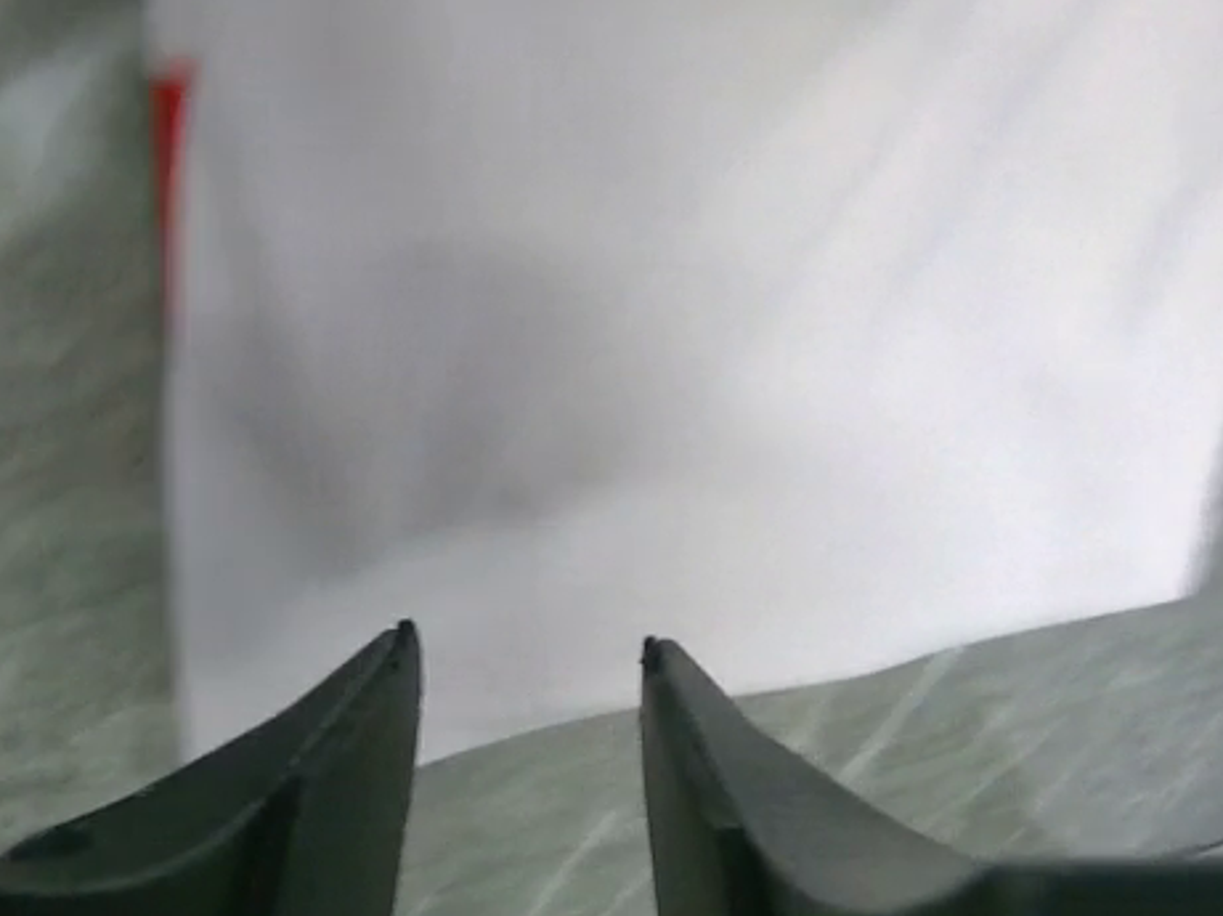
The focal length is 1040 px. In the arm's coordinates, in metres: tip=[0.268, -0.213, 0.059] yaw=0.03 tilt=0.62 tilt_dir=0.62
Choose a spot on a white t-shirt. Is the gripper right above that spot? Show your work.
White t-shirt: pixel (733, 288)
Spot straight below the gripper: (405, 513)
Offset right in the picture ~ 0.066 m
Offset up in the picture ~ 0.031 m
Picture right, in the arm's axes = (cos(yaw), sin(yaw)) = (cos(0.03), sin(0.03)) = (1.000, 0.030)
Picture up, in the arm's axes = (-sin(yaw), cos(yaw)) = (-0.030, 1.000)
Move = offset right * picture right + offset up * picture up = 0.066 * (1.000, 0.030) + 0.031 * (-0.030, 1.000) = (0.065, 0.033) m
Goal = tip + move = (0.268, -0.213) + (0.065, 0.033) = (0.333, -0.180) m
Length of the move = sqrt(0.065**2 + 0.033**2) = 0.073 m
Lined up (within 0.02 m)? 0.073 >= 0.02, so no
